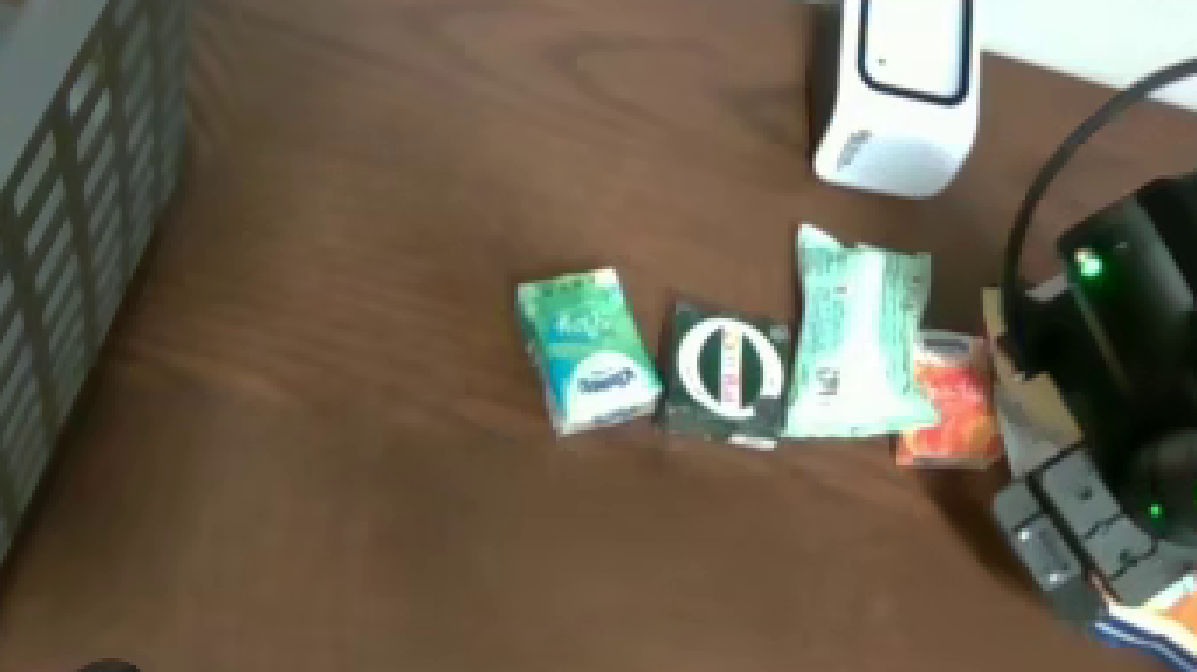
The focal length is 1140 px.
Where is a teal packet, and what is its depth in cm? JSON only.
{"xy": [575, 323], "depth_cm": 55.7}
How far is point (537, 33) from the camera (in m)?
0.672
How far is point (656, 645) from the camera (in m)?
0.523
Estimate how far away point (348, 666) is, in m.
0.480
